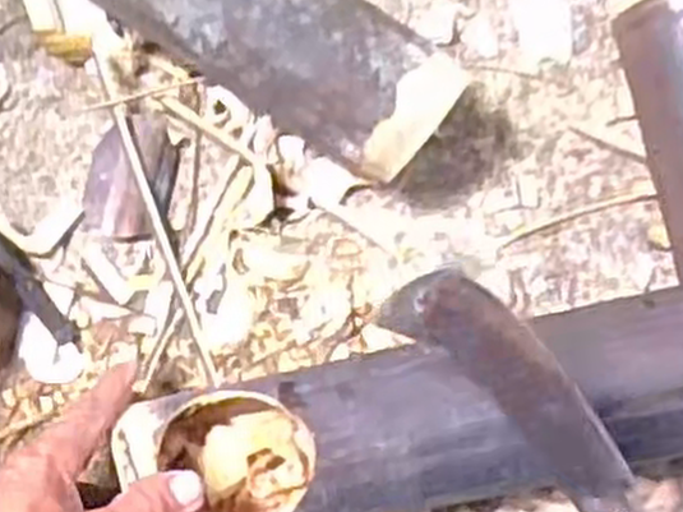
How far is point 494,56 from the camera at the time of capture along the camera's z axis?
604 millimetres

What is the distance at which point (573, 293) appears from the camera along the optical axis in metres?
0.59

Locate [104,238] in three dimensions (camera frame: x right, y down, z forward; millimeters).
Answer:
(-128, -11, 537)

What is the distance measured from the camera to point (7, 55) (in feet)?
1.76

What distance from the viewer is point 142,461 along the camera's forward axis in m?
0.45

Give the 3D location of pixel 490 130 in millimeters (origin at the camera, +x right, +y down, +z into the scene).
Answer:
(73, -65, 601)

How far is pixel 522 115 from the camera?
0.60 m

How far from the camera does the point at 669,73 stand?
565 millimetres

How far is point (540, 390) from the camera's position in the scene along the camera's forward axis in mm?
366

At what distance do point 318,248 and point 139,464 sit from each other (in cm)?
16.7

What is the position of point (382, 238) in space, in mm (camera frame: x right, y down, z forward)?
(17, -8, 571)

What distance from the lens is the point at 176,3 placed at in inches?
19.54

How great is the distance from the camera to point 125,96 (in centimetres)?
54.7
